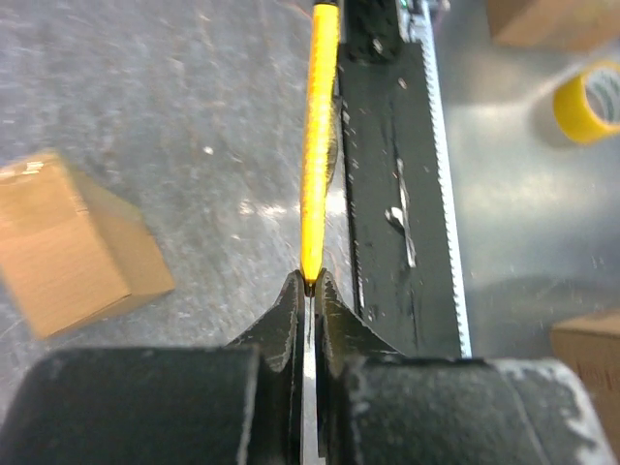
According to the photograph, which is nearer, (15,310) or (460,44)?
(15,310)

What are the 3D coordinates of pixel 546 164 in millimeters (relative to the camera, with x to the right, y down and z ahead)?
(305, -92, 498)

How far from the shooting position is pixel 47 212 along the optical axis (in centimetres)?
20.4

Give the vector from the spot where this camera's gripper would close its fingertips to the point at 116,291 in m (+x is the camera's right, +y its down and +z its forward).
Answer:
(-0.108, 0.013, 0.059)

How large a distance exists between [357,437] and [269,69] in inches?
18.13

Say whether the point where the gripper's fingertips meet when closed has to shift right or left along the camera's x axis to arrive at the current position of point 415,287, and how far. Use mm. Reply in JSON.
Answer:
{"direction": "right", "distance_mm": 115}

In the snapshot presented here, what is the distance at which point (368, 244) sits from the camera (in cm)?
43.3

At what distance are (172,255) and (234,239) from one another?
0.064 metres

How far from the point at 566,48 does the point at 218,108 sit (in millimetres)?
479

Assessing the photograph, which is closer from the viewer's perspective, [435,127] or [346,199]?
[346,199]

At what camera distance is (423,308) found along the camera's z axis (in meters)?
0.433

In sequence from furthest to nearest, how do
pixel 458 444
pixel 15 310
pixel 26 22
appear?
1. pixel 26 22
2. pixel 15 310
3. pixel 458 444

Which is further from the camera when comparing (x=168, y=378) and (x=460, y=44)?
(x=460, y=44)

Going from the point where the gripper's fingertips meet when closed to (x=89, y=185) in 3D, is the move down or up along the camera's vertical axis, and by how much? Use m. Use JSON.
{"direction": "up", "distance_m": 0.051}

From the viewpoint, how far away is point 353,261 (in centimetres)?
42.9

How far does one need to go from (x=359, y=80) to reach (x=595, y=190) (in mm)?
352

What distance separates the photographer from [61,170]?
0.685 feet

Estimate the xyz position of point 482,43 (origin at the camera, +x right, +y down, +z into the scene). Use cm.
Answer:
(22.3, -25.5, 50.2)

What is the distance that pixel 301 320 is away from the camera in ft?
0.331

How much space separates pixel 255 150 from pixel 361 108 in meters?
0.138

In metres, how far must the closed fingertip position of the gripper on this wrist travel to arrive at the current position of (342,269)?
0.277

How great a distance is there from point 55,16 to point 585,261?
2.247 feet

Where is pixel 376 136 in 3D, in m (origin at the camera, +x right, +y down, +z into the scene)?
(0.072, -0.116, 0.452)

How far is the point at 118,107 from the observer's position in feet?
1.305

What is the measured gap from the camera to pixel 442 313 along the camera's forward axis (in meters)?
0.437

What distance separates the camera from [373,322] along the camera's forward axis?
42.1cm

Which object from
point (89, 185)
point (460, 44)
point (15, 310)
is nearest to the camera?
point (89, 185)
